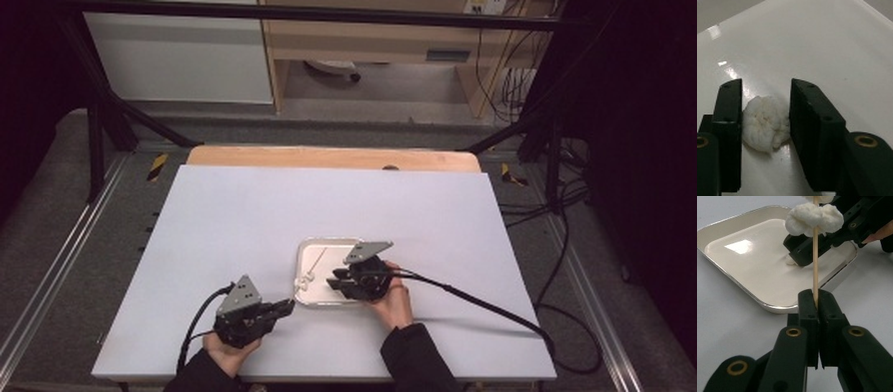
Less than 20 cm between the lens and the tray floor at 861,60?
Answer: yes
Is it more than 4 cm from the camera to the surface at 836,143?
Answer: yes
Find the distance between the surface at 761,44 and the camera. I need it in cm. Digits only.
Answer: 13.8
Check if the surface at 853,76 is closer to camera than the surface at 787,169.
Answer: no
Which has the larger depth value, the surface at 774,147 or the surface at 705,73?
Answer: surface at 705,73
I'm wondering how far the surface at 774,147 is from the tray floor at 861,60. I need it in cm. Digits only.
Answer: 6.9
